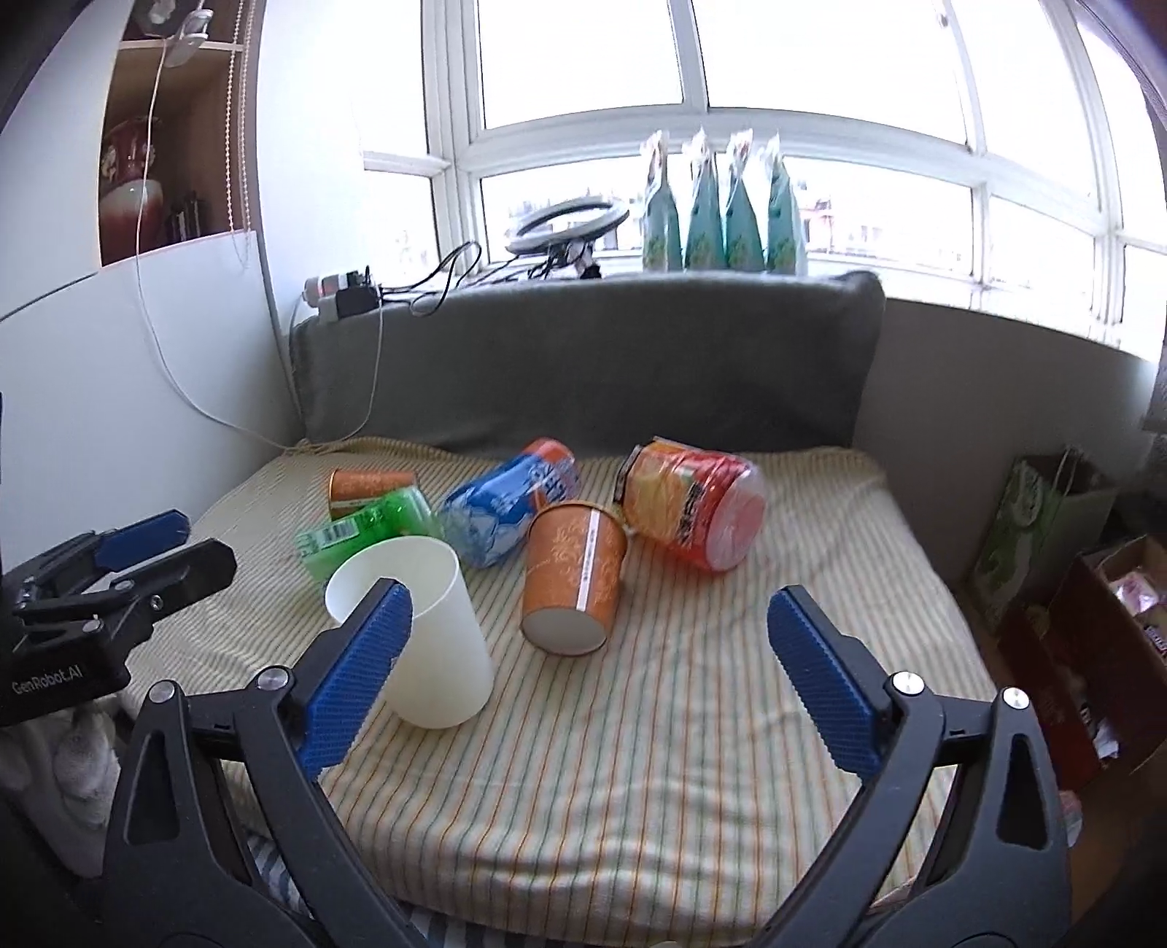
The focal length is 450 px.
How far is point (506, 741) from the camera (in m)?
0.21
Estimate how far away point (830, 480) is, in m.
0.40
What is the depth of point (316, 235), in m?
0.66
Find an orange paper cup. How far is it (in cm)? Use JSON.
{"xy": [576, 583], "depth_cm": 25.5}
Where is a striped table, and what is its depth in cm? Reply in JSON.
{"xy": [692, 765], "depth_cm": 19.0}
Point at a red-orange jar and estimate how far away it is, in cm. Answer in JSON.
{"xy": [692, 506], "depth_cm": 29.4}
